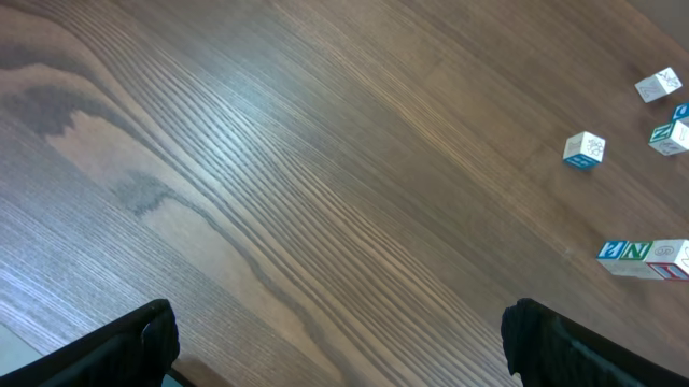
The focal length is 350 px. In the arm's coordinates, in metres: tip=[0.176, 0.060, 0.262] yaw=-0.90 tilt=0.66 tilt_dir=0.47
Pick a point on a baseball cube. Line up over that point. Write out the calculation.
Baseball cube: at (585, 146)
Where the gripper would land: (303, 274)
Error right in the picture ≈ 0.330 m
Error up in the picture ≈ 0.150 m
Picture right, in the arm's axes = (cos(yaw), sin(yaw)) = (cos(-0.90), sin(-0.90)) = (0.622, -0.783)
Picture up, in the arm's axes = (-sin(yaw), cos(yaw)) = (0.783, 0.622)
Move = error right · picture right + error up · picture up = 0.330 · (0.622, -0.783) + 0.150 · (0.783, 0.622) = (0.323, -0.165) m
Target = tip + move = (0.176, 0.060) + (0.323, -0.165) = (0.499, -0.105) m
Length of the move = √(0.323² + (-0.165)²) = 0.363 m
Lined up already (within 0.02 m)? 0.363 ≥ 0.02, so no
